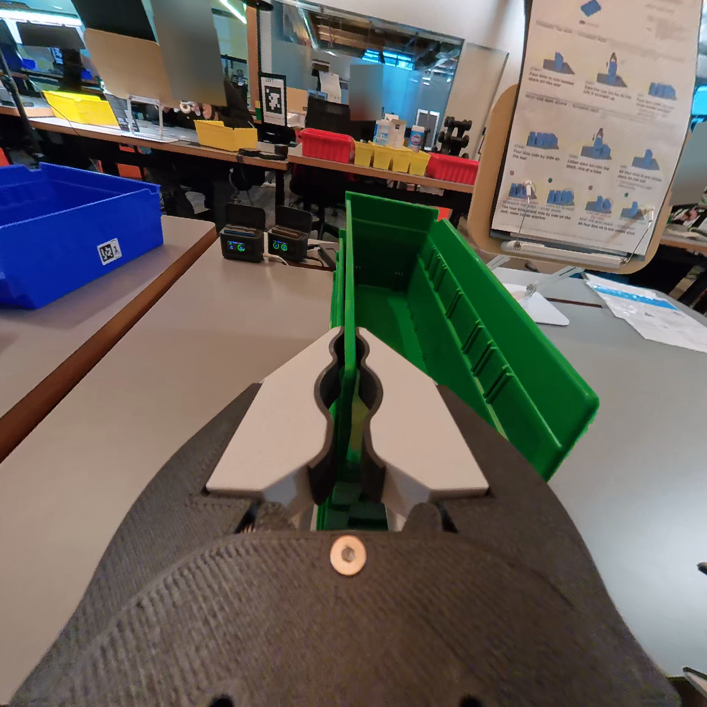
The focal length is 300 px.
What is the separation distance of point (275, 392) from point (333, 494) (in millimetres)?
76

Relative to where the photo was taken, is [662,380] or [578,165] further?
[662,380]

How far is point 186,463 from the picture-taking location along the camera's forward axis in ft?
0.229

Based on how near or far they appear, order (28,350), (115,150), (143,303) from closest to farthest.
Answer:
(28,350)
(143,303)
(115,150)

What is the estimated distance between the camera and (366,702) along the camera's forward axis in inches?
1.44

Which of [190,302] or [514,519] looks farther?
[190,302]

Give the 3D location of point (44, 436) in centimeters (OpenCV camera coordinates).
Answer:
(-26.9, 7.2, 25.8)

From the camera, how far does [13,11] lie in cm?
117.0

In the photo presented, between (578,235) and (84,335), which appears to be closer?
(84,335)

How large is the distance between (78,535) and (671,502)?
1.753 feet

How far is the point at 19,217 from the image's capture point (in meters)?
0.493

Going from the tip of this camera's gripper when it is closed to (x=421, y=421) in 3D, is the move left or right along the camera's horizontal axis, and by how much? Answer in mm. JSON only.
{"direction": "right", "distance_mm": 18}

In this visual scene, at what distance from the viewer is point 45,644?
168mm

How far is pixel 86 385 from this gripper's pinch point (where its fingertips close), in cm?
31.8

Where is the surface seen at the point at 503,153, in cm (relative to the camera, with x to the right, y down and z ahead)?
(22.7, -30.1, 44.7)

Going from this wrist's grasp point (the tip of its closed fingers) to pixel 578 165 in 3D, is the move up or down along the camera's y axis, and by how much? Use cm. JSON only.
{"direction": "up", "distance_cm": 27.5}

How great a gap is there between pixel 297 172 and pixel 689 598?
2.301 m

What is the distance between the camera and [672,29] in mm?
454

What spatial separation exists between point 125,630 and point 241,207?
0.651m

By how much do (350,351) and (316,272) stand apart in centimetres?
51.5

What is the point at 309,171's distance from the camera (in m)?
1.746

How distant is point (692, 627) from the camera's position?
0.226 meters

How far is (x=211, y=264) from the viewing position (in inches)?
21.93

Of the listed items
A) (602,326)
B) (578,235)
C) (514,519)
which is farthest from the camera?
(602,326)

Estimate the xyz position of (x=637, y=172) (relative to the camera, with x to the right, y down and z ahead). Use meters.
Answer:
(0.448, -0.286, 0.467)

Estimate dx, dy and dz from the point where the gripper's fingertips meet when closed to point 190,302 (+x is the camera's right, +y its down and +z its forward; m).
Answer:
(-0.247, -0.063, 0.299)

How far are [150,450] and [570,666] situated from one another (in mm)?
311
